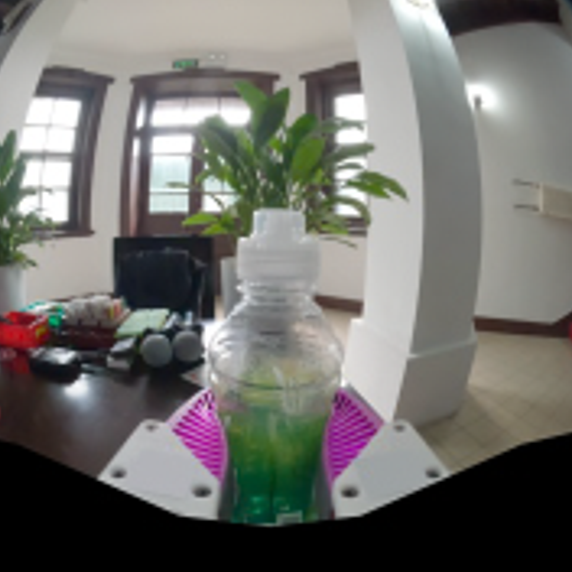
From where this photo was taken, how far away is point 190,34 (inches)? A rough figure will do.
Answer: 85 in.
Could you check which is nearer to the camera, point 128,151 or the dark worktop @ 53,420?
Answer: The dark worktop @ 53,420.
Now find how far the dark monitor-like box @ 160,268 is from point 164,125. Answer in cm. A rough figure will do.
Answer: 311 cm.
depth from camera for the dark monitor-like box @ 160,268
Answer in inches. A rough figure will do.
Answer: 34 in.
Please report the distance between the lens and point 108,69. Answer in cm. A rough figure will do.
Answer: 230 cm.
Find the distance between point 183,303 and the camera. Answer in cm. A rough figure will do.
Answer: 89 cm.
